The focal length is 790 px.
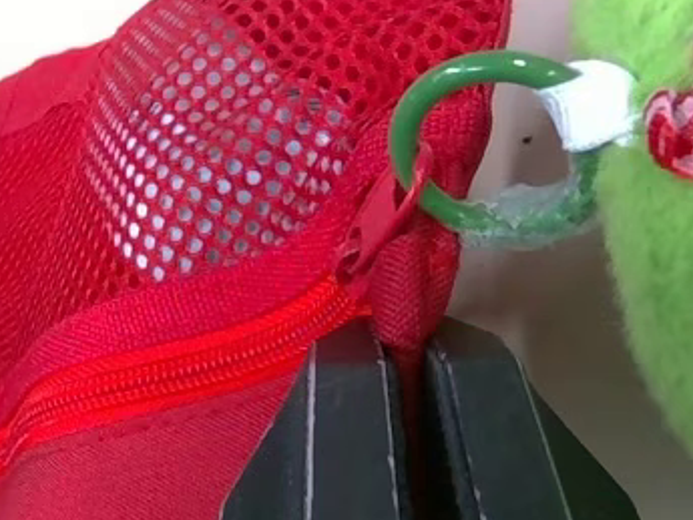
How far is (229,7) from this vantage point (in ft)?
0.475

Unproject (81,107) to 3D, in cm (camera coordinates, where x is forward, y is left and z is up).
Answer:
(18.3, 6.3, 3.6)

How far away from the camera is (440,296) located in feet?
0.283

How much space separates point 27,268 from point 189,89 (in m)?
0.056

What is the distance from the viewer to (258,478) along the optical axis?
66 millimetres

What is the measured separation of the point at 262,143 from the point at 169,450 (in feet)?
0.170

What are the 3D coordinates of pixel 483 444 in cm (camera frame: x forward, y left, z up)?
(6.7, -1.2, -1.6)

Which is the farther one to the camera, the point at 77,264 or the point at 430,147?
the point at 77,264

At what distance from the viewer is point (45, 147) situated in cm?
18.5

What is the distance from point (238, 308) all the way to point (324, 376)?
0.047 m

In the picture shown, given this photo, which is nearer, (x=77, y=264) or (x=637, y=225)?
(x=637, y=225)

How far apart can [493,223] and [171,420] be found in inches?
2.20

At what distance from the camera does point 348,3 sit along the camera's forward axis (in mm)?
134

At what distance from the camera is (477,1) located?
0.121m

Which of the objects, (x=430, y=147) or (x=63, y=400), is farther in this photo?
(x=63, y=400)

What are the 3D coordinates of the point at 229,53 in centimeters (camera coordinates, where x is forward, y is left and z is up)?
(14.1, 2.1, 3.7)

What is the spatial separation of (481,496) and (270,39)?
0.097m

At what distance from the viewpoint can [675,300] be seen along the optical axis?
7.8cm

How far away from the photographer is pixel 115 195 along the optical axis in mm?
143

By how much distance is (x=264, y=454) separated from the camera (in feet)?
0.222

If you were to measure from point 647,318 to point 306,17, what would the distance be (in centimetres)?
8.2
